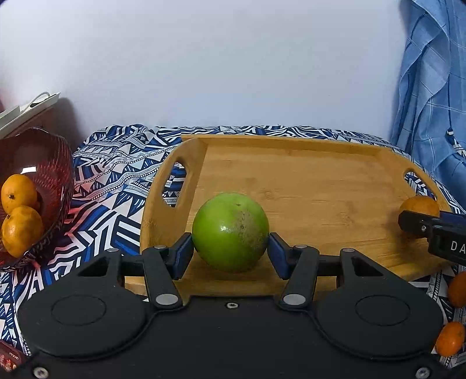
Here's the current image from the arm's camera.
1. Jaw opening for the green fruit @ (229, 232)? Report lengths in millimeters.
50 mm
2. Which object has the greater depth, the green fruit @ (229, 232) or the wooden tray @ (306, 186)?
the wooden tray
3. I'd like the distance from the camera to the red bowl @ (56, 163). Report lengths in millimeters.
223 mm
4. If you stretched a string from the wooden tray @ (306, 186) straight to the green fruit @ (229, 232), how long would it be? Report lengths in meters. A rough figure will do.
0.16 m
